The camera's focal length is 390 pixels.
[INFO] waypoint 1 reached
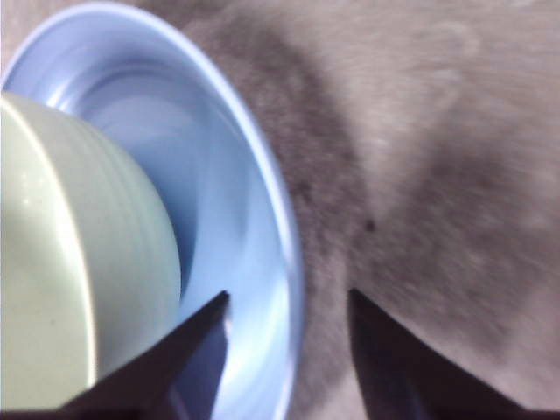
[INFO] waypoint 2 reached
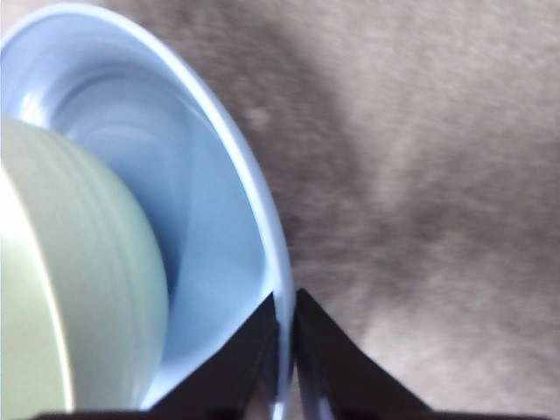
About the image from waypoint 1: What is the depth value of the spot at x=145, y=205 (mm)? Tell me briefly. Depth: 126 millimetres.
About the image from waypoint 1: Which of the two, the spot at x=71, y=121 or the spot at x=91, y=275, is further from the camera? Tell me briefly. I'd go with the spot at x=71, y=121.
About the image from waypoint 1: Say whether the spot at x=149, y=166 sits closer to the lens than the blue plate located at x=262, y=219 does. No.
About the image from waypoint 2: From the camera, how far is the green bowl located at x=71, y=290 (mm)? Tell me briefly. Maybe 92 millimetres.
